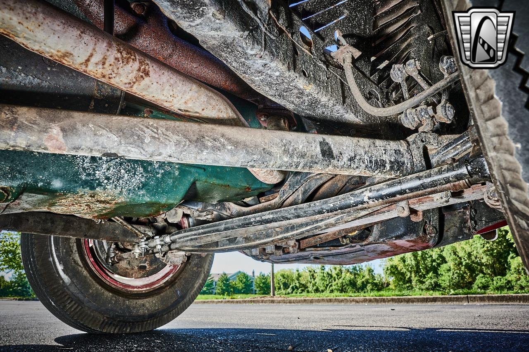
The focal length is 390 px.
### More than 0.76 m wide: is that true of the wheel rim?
no

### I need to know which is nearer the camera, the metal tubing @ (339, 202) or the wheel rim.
the metal tubing

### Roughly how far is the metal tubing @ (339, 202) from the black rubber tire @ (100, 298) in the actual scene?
0.91 m

